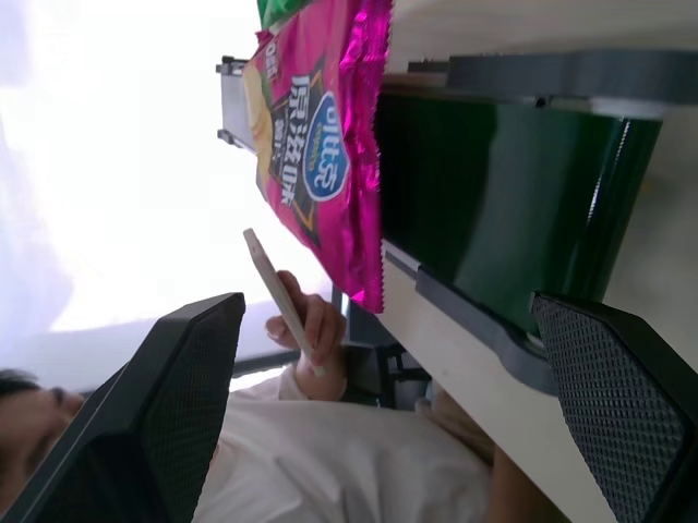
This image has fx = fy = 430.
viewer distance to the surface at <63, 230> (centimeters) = 86.1
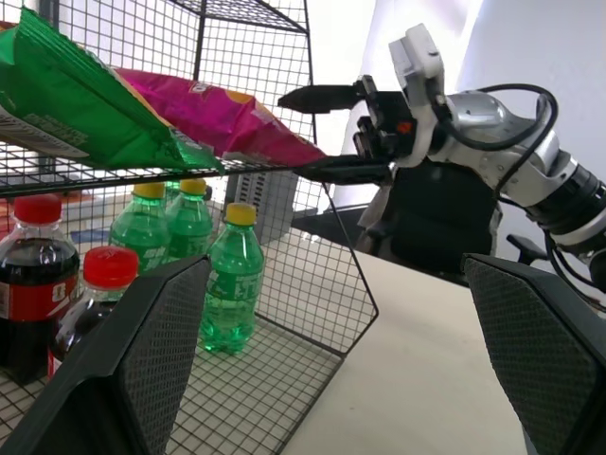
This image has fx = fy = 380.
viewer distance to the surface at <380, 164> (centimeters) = 32.9
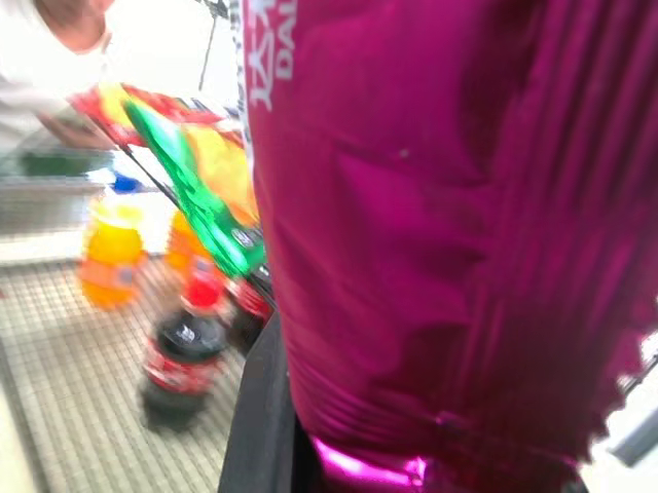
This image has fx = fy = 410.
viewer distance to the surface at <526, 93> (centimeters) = 8.4
